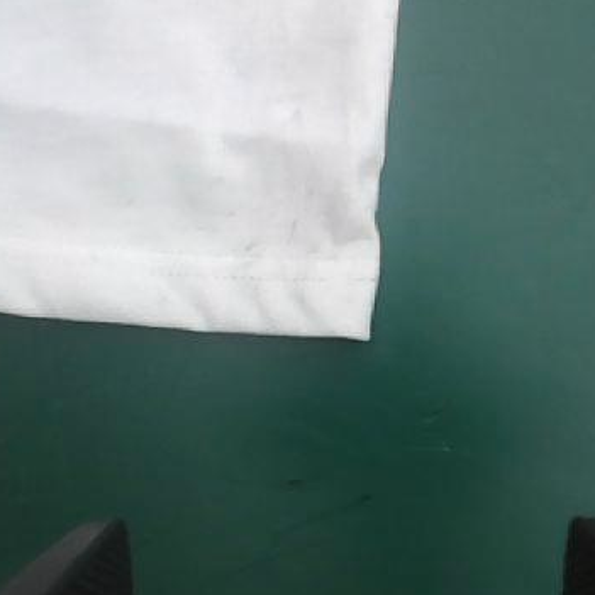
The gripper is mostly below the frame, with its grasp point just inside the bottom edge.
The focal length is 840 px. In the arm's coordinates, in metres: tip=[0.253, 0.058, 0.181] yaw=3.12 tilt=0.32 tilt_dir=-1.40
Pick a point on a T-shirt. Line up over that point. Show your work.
T-shirt: pixel (105, 156)
Spot straight below the gripper: (358, 459)
Error right in the picture ≈ -0.068 m
Error up in the picture ≈ 0.079 m
Picture right, in the arm's axes = (cos(yaw), sin(yaw)) = (cos(3.12), sin(3.12)) = (-1.000, 0.022)
Picture up, in the arm's axes = (-sin(yaw), cos(yaw)) = (-0.022, -1.000)
Move = error right × picture right + error up × picture up = -0.068 × (-1.000, 0.022) + 0.079 × (-0.022, -1.000) = (0.066, -0.080) m
Target = tip + move = (0.253, 0.058) + (0.066, -0.080) = (0.319, -0.022) m
Distance to move = √(0.066² + (-0.080)²) = 0.104 m
Lined up before moving (within 0.02 m)? 0.104 ≥ 0.02, so no
